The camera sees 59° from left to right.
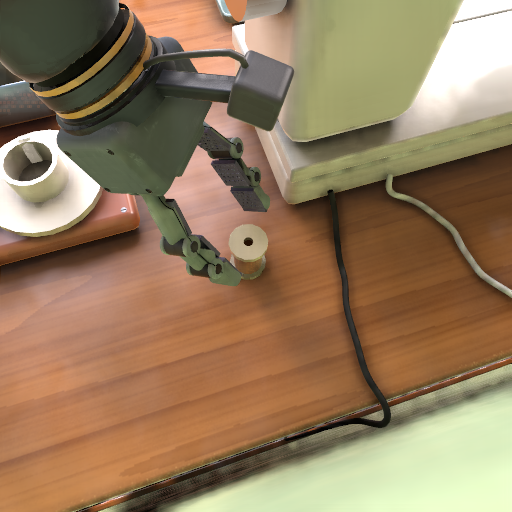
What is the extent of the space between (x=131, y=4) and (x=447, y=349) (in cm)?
50.7

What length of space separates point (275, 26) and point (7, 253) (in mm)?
278

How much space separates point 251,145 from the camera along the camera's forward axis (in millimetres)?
456

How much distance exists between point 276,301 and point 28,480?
9.15 inches

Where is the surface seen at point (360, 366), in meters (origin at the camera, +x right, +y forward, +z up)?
(0.084, 0.365, -0.089)

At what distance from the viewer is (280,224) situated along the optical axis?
0.421 meters

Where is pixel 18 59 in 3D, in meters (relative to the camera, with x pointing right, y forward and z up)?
(-0.099, 0.189, 0.082)

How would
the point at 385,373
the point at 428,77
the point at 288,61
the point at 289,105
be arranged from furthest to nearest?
the point at 428,77, the point at 385,373, the point at 289,105, the point at 288,61

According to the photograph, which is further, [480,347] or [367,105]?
[480,347]

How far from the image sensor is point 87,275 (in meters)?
0.397

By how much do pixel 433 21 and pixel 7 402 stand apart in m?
0.409

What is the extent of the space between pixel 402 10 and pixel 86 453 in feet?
1.220

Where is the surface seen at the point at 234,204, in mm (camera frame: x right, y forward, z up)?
(-20, 429, 49)

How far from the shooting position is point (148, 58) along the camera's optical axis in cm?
22.2

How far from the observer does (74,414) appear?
0.352 metres

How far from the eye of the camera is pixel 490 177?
0.448 meters

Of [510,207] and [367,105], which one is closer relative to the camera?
[367,105]

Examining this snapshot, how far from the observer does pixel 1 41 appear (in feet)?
0.596

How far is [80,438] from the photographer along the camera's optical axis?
1.133 feet

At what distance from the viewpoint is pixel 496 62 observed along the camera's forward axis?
16.29 inches

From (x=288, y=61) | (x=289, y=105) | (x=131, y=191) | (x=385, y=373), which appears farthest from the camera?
(x=385, y=373)

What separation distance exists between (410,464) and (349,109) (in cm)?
25.8

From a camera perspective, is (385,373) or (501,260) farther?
(501,260)
